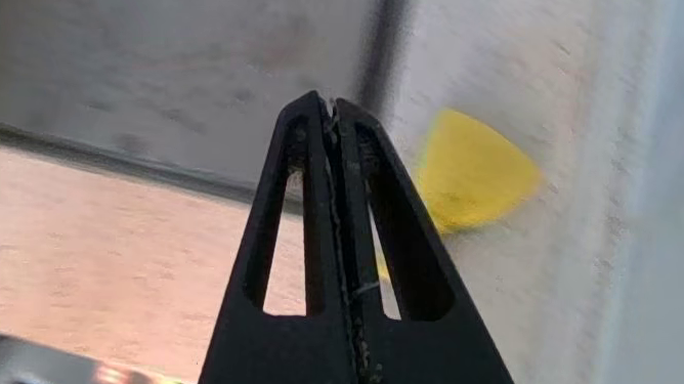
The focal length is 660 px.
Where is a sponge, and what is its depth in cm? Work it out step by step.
Location: (473, 169)
Edge pixels: (441, 111), (498, 218)
Size in the image = √((498 − 441)² + (218 − 111)²) = 121 px
Actual size ≈ 6.4 cm
Depth = focal length × actual size ÷ size in the image = 660 × 6.4 ÷ 121 = 34.9 cm
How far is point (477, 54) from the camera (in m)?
0.369
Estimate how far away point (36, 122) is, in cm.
61.5
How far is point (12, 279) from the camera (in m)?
0.378
